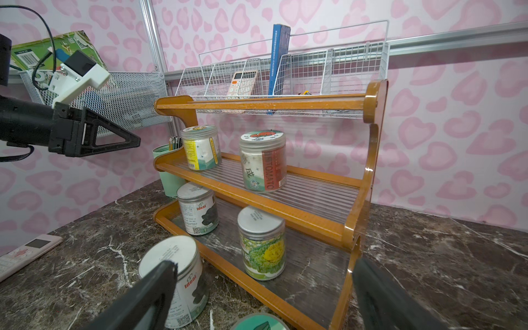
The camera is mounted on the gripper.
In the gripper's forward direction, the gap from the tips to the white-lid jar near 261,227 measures 0.17 m.
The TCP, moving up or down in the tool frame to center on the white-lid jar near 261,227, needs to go 0.13 m down.
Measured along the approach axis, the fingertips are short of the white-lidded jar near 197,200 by 0.28 m.
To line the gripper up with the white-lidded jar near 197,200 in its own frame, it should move 0.15 m to the left and 0.16 m down.
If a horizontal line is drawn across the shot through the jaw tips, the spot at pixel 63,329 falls below it.
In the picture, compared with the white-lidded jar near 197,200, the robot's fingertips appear lower.
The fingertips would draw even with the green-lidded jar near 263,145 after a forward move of 0.21 m.
